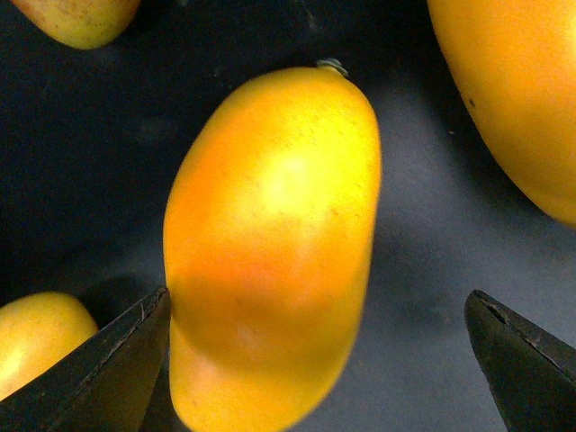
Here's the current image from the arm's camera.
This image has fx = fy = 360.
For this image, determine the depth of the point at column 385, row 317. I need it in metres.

~0.133 metres

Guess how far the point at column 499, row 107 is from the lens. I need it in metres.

~0.092 metres

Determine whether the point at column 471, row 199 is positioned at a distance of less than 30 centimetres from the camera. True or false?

true

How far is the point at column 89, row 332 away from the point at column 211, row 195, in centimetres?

~8.7 centimetres

